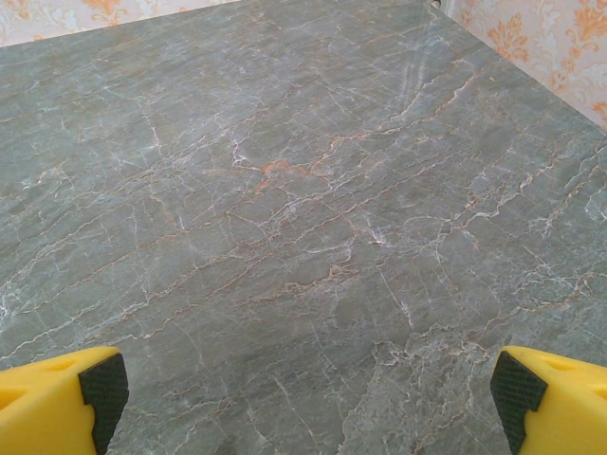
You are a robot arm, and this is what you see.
Along the camera's viewing axis, point (x=191, y=122) is 26.0 cm out.
The offset in depth of point (x=527, y=217) relative to point (x=505, y=410) is 10.6 cm.
The z-distance from the camera to point (x=246, y=97) is 27.6 cm.
The z-distance from the camera to point (x=414, y=230) is 19.2 cm.
The distance between the lens and point (x=592, y=248) is 17.9 cm.
Seen from the camera, point (x=463, y=74) lies at a depth of 27.9 cm.
